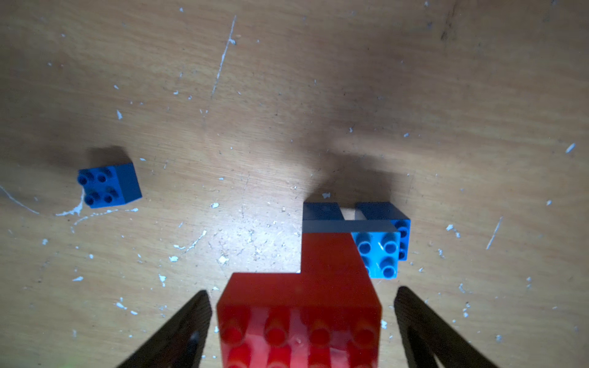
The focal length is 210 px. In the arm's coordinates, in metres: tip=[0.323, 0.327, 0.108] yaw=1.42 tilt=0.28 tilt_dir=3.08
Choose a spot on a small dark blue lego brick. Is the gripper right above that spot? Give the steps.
Small dark blue lego brick: at (109, 183)
Going straight down, the gripper lands at: (301, 220)
Gap right in the image ≈ -0.158 m
Gap up in the image ≈ 0.034 m
Image right, in the arm's axes = (cos(yaw), sin(yaw)) = (cos(1.42), sin(1.42)) = (0.150, 0.989)
Image up, in the arm's axes = (-sin(yaw), cos(yaw)) = (-0.989, 0.150)
Move = gap right * image right + gap up * image up = -0.158 * (0.150, 0.989) + 0.034 * (-0.989, 0.150) = (-0.057, -0.151) m
New position = tip + move = (0.323, 0.327) + (-0.057, -0.151) = (0.266, 0.176) m
Distance to move = sqrt((-0.057)^2 + (-0.151)^2) = 0.161 m
Lined up (within 0.02 m)? 0.161 >= 0.02, so no
